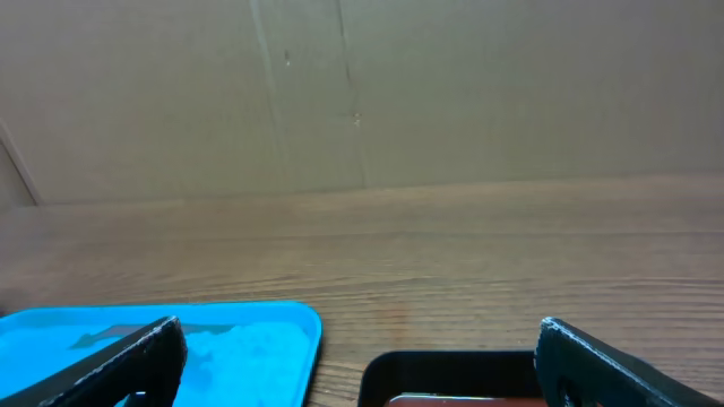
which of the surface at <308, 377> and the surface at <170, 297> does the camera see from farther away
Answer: The surface at <170, 297>.
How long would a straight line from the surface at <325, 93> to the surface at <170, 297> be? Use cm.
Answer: 38.2 cm.
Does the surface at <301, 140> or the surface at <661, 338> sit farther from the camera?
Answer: The surface at <301, 140>.
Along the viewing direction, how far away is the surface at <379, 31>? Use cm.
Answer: 55.1 cm.
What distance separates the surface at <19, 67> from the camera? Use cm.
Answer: 73.2 cm.
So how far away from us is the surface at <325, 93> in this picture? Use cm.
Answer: 60.9 cm.
